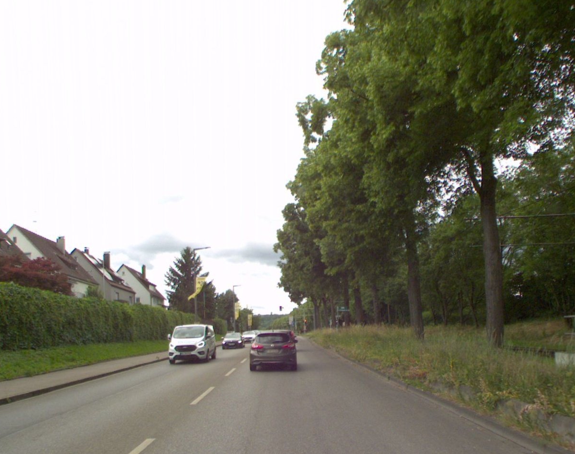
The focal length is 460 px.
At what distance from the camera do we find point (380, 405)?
8561 millimetres

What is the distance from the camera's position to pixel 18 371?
53.7 ft

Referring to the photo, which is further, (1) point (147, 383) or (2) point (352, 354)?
(2) point (352, 354)

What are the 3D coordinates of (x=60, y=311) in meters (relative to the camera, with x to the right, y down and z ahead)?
(-12.00, 4.37, 23.79)

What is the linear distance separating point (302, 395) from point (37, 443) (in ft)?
18.7

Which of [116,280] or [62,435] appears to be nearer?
[62,435]

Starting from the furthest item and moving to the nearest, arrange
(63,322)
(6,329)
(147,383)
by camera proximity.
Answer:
(63,322), (6,329), (147,383)

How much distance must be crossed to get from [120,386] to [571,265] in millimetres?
27995

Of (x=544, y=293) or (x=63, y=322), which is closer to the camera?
(x=63, y=322)

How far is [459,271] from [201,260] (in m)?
41.7

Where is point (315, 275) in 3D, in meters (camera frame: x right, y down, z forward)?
(2.06, 3.63, 34.48)

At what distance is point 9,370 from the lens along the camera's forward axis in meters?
15.8

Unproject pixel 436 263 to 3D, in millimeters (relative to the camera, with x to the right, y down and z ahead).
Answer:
(15574, 3863, 49153)

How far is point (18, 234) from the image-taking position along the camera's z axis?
4833cm

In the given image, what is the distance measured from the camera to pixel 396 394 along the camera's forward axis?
10054 millimetres

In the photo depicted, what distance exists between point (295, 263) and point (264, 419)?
29.3 m

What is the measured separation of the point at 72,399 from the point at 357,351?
1350cm

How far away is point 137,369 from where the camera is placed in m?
20.0

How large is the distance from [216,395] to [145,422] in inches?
124

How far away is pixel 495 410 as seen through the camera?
6.94m

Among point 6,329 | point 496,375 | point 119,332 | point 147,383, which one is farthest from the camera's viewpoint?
point 119,332

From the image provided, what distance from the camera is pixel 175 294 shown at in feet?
249

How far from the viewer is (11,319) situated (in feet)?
63.6
